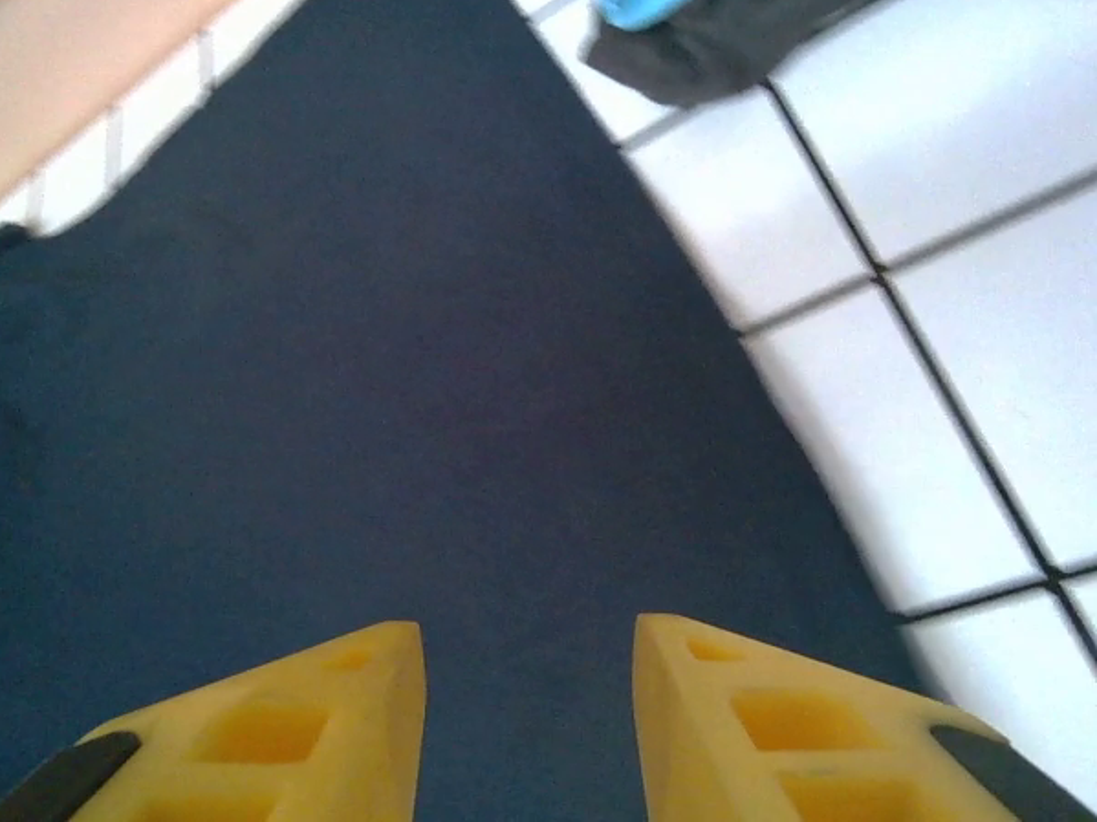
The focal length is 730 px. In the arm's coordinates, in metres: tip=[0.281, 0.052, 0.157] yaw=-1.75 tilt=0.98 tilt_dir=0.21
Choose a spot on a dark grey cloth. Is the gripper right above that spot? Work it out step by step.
Dark grey cloth: pixel (749, 26)
Spot straight below the gripper: (774, 682)
Gap right in the image ≈ 0.033 m (as if seen from straight overhead; perspective puts the point's pixel left of the landing spot)
Gap up in the image ≈ 0.218 m
Image right, in the arm's axes = (cos(yaw), sin(yaw)) = (cos(-1.75), sin(-1.75)) = (-0.178, -0.984)
Image up, in the arm's axes = (-sin(yaw), cos(yaw)) = (0.984, -0.178)
Move = gap right × image right + gap up × image up = 0.033 × (-0.178, -0.984) + 0.218 × (0.984, -0.178) = (0.209, -0.071) m
Target = tip + move = (0.281, 0.052) + (0.209, -0.071) = (0.490, -0.019) m
Length of the move = √(0.209² + (-0.071)²) = 0.221 m
Lined up (within 0.02 m)? 0.221 ≥ 0.02, so no
